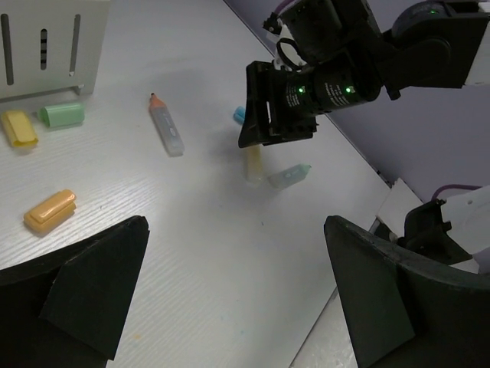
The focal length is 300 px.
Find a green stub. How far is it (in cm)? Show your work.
Position in the image: (66, 114)
Endpoints: (60, 104), (63, 126)
Size in pixels = sqrt((63 - 60)^2 + (126 - 104)^2) = 22 px
Actual size: about 2.4 cm
Distance from the camera = focal length * actual size / size in pixels = 300 * 2.4 / 22 = 32.7 cm
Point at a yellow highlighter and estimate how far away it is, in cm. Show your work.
Position in the image: (21, 133)
Endpoints: (10, 110), (27, 146)
Size in pixels = sqrt((27 - 10)^2 + (146 - 110)^2) = 40 px
Actual size: about 4.2 cm
Distance from the camera = focal length * actual size / size in pixels = 300 * 4.2 / 40 = 31.5 cm
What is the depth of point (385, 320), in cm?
8.6
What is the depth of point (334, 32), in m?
0.276
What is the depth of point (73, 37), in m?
0.302
